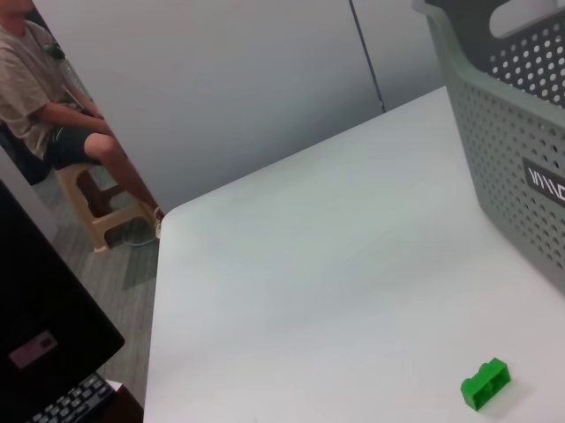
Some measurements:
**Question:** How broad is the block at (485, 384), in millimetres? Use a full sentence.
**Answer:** The span of the block at (485, 384) from edge to edge is 17 millimetres.

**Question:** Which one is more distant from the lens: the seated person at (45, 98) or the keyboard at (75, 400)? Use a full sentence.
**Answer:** In this photo, of the seated person at (45, 98) and the keyboard at (75, 400), the more distant one is the seated person.

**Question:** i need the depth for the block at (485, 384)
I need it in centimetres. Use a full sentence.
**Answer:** The estimated depth of the block at (485, 384) from the camera is 33.0 centimetres.

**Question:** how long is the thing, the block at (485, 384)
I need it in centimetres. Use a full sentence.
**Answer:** At its longest, the block at (485, 384) measures roughly 3.4 centimetres.

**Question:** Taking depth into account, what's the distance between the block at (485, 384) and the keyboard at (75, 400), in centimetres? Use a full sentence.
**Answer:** The Euclidean distance from the block at (485, 384) to the keyboard at (75, 400) measures 63.0 centimetres.

